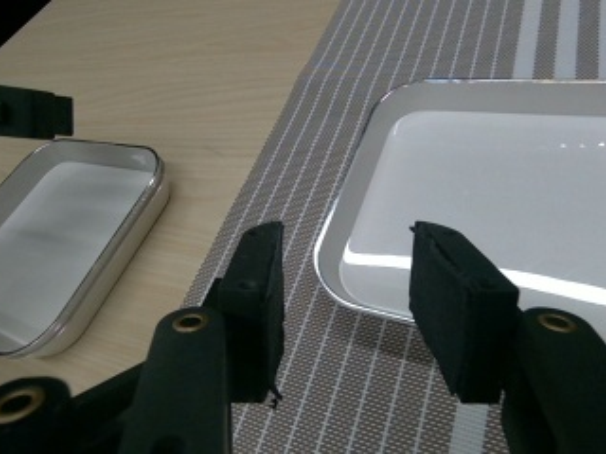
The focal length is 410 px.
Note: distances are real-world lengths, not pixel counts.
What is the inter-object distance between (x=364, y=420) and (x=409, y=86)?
191 mm

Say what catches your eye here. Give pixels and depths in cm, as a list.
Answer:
- white tray (516, 203): 20.5 cm

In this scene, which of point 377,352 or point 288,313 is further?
point 288,313

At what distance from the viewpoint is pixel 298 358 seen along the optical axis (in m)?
0.195

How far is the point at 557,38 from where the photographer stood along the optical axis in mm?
259

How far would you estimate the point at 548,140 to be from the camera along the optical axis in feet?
0.718

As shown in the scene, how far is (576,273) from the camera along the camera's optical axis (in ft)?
0.582

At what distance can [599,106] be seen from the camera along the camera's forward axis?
21.5 centimetres

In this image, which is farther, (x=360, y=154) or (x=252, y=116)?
(x=252, y=116)

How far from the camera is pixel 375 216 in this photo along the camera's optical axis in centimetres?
22.7

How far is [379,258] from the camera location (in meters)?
0.212

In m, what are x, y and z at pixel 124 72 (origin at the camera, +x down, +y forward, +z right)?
(-0.157, 0.420, -0.181)

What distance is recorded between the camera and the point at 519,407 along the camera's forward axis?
59 mm

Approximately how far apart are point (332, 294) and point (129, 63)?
367mm

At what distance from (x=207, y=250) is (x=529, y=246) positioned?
6.91 inches

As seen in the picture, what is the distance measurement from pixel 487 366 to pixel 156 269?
0.744 ft

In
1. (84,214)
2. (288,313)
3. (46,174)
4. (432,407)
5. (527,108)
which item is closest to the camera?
(432,407)

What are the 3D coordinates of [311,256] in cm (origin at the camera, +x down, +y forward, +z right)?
(1.6, 22.5, 0.5)
